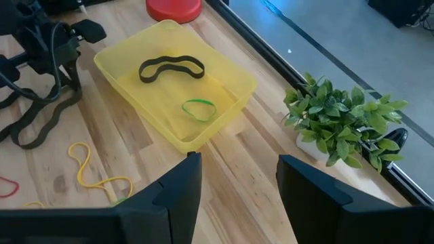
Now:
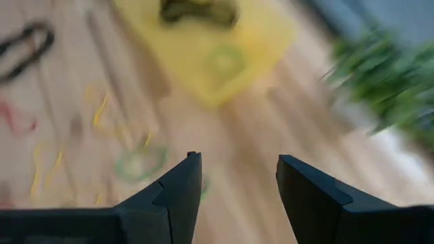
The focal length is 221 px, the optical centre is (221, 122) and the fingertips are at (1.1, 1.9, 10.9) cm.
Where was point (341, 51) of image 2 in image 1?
[292, 100]
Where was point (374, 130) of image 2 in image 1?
[331, 161]
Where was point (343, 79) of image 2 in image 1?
[298, 122]
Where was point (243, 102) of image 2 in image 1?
[217, 146]
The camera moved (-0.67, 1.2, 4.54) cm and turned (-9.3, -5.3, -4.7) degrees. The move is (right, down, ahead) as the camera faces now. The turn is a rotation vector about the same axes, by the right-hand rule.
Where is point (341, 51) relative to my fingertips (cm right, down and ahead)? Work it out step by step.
Match in image 1: (292, 100)
Lens distortion: small
Corrected for the turn = (292, 100) rotated by (9.3, 5.3, 4.7) degrees = (321, 69)
Disparity in x = 321 − 341 = -20 px
Pixels from centre = 321 − 221 = 100 px
Depth = (focal length × move right − pixels from centre × move ahead) / disparity = (221 × (-0.67) − 100 × 4.54) / (-20) = (-148.07 − 454) / (-20) = -602.07 / (-20) = 30.1 cm
Right of the camera ≈ 16.5 cm
Down from the camera ≈ -9.7 cm
Offset = (right, down, depth) − fingertips = (16.5, -9.7, 30.1) − (1.1, 1.9, 10.9) = (15.4, -11.6, 19.2) cm
Between the fingers? no
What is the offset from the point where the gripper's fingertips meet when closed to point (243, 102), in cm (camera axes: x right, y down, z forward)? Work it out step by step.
Match in image 1: (217, 146)
Lens distortion: small
Corrected for the turn = (217, 146) rotated by (9.3, 5.3, 4.7) degrees = (237, 110)
Disparity in y = 110 − 102 = 8 px, too small to triangulate
Depth by eye ≈ 35.8 cm
Right of the camera = (x − centre x) × depth / focal length = (243 − 221) × 35.8 / 221 = 3.6 cm
Down from the camera = (y − centre y) × depth / focal length = (102 − 122) × 35.8 / 221 = -3.2 cm
Offset = (right, down, depth) − fingertips = (3.6, -3.2, 35.8) − (1.1, 1.9, 10.9) = (2.5, -5.1, 24.9) cm
Between the fingers? no
